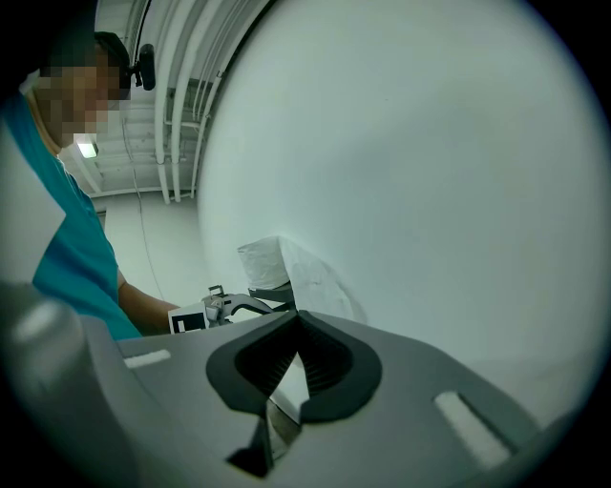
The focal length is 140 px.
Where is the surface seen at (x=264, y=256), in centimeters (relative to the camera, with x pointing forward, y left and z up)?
(28.1, 7.9, -3.1)

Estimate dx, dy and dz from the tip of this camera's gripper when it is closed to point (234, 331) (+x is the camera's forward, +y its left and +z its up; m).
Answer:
(-0.034, 0.035, -0.001)

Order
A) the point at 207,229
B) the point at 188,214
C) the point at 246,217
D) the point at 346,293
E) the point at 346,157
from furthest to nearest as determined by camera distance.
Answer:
the point at 188,214 > the point at 207,229 > the point at 246,217 > the point at 346,293 > the point at 346,157

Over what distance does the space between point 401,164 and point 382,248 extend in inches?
4.41

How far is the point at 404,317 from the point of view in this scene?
0.167 metres

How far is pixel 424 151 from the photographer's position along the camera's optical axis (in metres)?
0.124

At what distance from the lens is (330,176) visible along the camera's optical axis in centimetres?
22.4

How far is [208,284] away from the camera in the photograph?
6.032 feet

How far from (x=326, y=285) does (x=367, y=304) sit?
0.073 metres

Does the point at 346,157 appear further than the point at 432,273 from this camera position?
Yes

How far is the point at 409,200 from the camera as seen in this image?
5.89 inches

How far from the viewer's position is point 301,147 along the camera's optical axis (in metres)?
0.261

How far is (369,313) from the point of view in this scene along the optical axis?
20.5cm

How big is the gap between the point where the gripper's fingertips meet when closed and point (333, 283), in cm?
14.3

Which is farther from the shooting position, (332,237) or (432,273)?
(332,237)

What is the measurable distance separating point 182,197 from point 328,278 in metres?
2.785

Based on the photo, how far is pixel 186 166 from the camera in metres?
1.580

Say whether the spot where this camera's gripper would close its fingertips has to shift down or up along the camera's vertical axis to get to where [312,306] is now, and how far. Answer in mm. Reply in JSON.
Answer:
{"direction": "down", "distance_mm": 48}

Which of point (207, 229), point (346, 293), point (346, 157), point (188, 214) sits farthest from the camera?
point (188, 214)

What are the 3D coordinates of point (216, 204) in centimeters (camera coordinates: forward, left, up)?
(85.2, 58.2, 24.2)

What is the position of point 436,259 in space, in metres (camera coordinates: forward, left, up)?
(0.134, -0.155, -0.022)

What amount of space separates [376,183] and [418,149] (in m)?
0.069

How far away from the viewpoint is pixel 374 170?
17.3 cm

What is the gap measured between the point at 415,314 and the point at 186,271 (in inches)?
96.00

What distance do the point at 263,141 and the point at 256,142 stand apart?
0.047 metres

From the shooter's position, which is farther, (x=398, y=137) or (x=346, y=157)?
(x=346, y=157)

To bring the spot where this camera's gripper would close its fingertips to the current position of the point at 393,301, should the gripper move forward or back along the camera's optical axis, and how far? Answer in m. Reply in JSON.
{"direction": "forward", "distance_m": 0.071}
